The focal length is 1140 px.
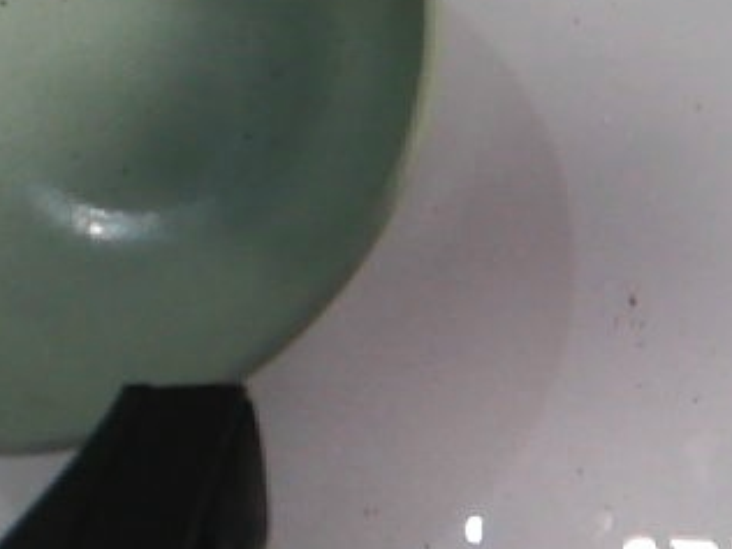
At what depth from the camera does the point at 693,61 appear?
23.6 cm

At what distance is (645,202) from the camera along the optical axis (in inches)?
9.33

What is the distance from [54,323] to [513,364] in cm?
9.3

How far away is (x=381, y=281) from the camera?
244 millimetres

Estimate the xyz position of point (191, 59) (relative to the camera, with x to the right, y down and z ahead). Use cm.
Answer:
(-3.8, -4.7, 24.9)

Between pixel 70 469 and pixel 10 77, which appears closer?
pixel 70 469

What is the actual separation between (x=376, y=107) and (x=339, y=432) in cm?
6.8

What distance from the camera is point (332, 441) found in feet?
0.80

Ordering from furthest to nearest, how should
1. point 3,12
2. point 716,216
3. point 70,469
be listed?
point 3,12 → point 716,216 → point 70,469

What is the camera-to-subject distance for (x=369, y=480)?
0.24 m

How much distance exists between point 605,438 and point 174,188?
105mm

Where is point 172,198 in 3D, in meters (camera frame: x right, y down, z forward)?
(-0.041, -0.017, 0.249)

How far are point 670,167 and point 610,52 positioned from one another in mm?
28

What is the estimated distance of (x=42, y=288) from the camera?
0.800 ft

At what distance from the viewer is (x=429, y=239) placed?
243 millimetres

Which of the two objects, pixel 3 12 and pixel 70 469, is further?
pixel 3 12

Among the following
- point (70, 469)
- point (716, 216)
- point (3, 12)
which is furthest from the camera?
point (3, 12)

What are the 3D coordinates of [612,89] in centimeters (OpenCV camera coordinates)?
(5.3, -3.9, 23.8)

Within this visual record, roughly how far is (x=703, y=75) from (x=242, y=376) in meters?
0.11

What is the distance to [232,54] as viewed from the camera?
247 mm

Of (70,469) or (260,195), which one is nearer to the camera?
(70,469)

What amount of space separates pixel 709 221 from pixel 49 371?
0.13 meters

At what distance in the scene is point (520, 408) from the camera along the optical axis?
240 millimetres
